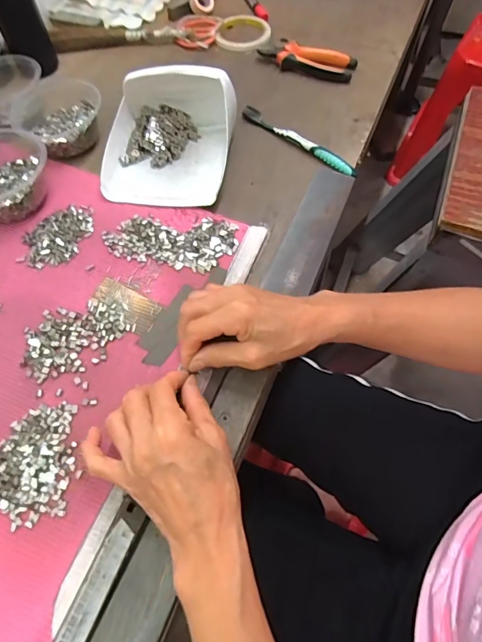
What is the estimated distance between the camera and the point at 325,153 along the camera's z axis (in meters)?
0.517

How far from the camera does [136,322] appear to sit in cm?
43.0

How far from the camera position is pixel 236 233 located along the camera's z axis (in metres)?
0.471

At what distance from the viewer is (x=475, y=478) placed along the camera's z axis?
0.533 meters

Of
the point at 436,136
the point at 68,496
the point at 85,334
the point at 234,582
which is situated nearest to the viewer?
the point at 234,582

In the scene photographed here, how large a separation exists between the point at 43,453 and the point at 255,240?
282 millimetres

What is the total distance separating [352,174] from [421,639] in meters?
0.450

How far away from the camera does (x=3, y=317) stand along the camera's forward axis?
433mm

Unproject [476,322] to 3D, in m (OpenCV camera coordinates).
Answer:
(0.198, -0.005, 0.378)

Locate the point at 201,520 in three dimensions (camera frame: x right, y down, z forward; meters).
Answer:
(-0.027, 0.124, 0.312)

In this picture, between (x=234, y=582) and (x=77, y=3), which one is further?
(x=77, y=3)

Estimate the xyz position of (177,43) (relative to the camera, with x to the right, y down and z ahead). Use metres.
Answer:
(-0.106, -0.465, 0.642)

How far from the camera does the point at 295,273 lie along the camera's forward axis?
0.457 meters

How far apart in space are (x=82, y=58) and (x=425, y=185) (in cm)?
68.3

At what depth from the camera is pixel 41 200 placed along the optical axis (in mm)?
488

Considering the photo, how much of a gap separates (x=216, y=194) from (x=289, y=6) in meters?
0.451

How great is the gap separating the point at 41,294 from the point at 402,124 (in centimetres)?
145.9

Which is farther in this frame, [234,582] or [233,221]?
[233,221]

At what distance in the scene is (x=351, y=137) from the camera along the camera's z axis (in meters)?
0.554

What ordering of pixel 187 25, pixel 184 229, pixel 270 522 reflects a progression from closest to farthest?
pixel 184 229, pixel 270 522, pixel 187 25

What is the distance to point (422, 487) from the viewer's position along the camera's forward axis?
55.3cm

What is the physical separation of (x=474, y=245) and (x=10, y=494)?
1.842 feet
